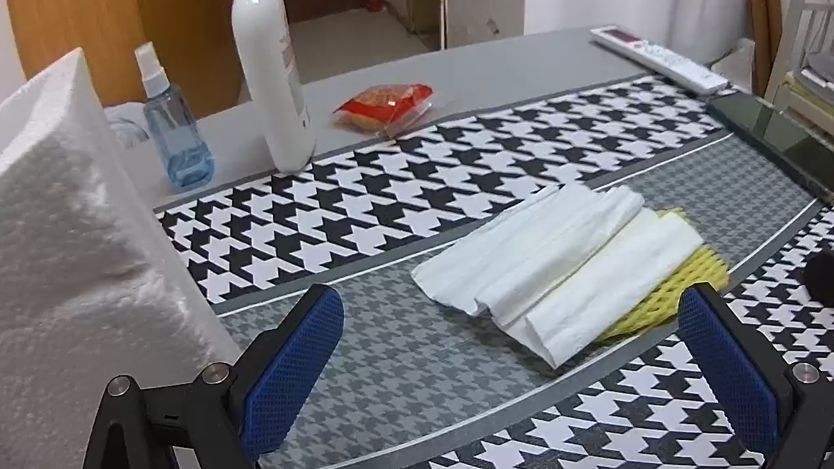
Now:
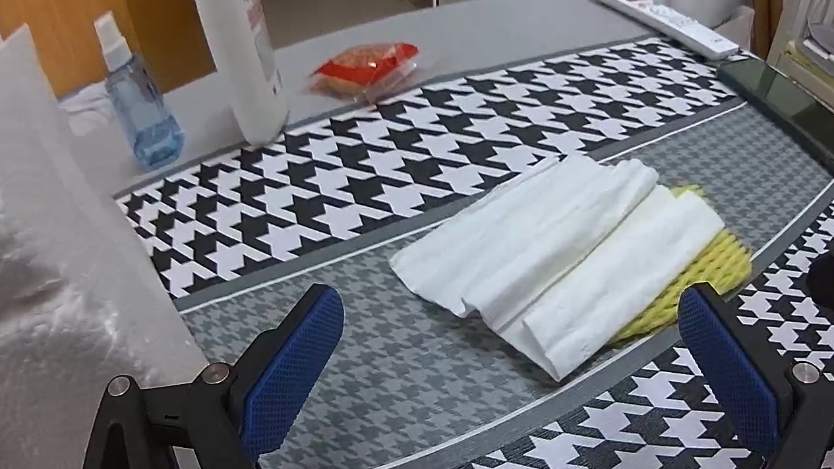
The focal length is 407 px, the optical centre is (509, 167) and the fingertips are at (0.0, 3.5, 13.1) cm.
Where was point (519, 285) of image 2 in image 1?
[521, 288]
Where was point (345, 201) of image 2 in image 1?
[370, 223]
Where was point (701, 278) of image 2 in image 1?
[688, 284]
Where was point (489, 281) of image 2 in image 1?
[495, 285]
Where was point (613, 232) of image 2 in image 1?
[603, 248]
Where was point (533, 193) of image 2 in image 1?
[535, 216]
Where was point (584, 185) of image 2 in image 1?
[579, 209]
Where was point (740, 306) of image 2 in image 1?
[729, 309]
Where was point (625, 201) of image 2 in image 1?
[614, 221]
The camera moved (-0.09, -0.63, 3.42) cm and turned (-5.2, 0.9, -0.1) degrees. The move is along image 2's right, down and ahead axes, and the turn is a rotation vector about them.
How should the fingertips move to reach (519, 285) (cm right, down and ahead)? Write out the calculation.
Match in image 1: (521, 288)
Lens distortion: small
Without the rotation = (521, 288) rotated by (5.2, -0.9, 0.1) degrees = (514, 249)
Parallax in y = 249 - 285 = -36 px
Pixels from centre = 249 - 167 = 82 px
Depth = (focal length · move down - pixels from centre · move ahead) / parallax = (407 · (-0.63) - 82 · 3.42) / (-36) = (-256.41 - 280.44) / (-36) = -536.85 / (-36) = 14.9 cm
Right of the camera = (x - centre x) · depth / focal length = (519 - 509) · 14.9 / 407 = 0.4 cm
Down from the camera = (y - centre y) · depth / focal length = (285 - 167) · 14.9 / 407 = 4.3 cm
From the fingertips = (right, down, depth) - fingertips = (0.4, 4.3, 14.9) - (0.0, 3.5, 13.1) = (0.4, 0.8, 1.8) cm
Is that point where the fingertips would close? no
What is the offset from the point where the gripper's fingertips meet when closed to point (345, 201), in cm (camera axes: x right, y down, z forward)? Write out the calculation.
Match in image 1: (370, 223)
Lens distortion: too large to triangulate
Estimated depth ≈ 21.8 cm
Right of the camera ≈ -9.4 cm
Down from the camera ≈ 1.9 cm
From the fingertips = (right, down, depth) - fingertips = (-9.4, 1.9, 21.8) - (0.0, 3.5, 13.1) = (-9.4, -1.6, 8.7) cm
Is that point where the fingertips would close? no
